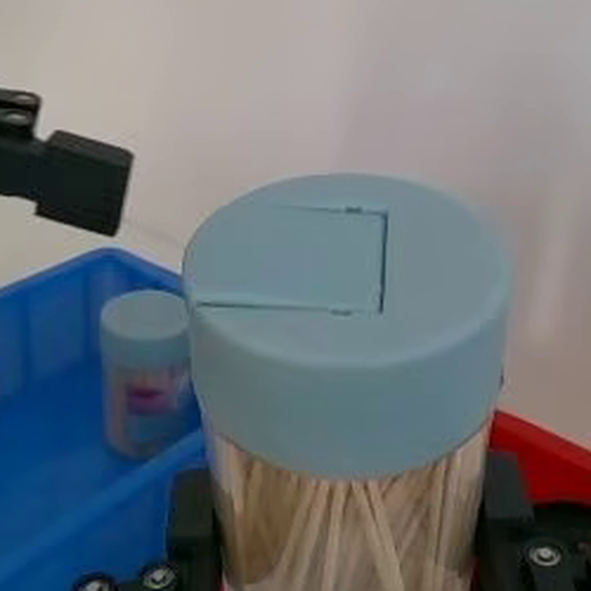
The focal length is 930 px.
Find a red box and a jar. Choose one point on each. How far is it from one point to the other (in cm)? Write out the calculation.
Red box: at (561, 471), depth ~ 43.8 cm
Jar: at (346, 294), depth ~ 12.1 cm
Difference in the image plane ~ 15.7 cm
Depth difference = 43.8 - 12.1 = 31.7 cm
Total distance = sqrt(difference in the image plane**2 + depth difference**2) = sqrt(15.7**2 + 31.7**2) = 35.4 cm
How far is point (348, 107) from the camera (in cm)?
58.9
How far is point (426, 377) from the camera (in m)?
0.11
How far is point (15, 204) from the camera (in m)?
0.76
